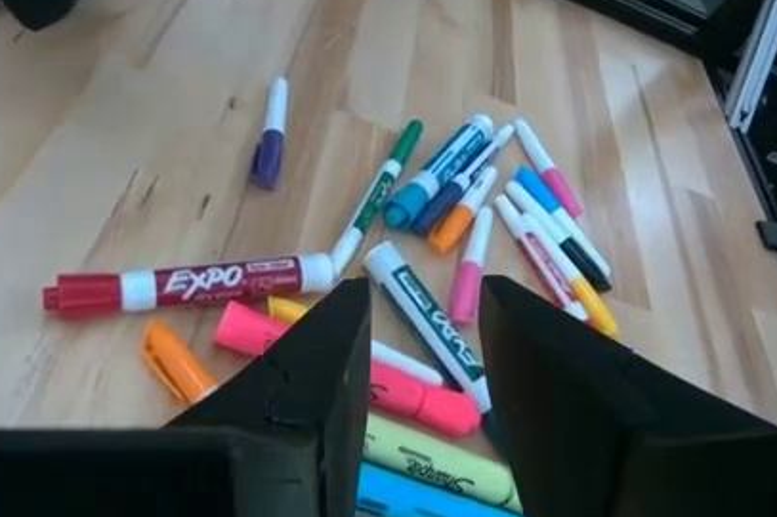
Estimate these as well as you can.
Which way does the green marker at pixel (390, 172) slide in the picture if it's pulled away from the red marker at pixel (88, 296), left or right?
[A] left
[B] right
[B]
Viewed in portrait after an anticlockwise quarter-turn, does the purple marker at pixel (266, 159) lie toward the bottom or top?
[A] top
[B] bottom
[B]
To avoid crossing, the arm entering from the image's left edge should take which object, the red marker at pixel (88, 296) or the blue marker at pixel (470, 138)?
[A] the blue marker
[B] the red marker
[B]
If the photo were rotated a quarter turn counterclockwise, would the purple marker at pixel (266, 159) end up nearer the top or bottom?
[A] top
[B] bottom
[B]
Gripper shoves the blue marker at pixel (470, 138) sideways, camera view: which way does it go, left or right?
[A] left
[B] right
[B]
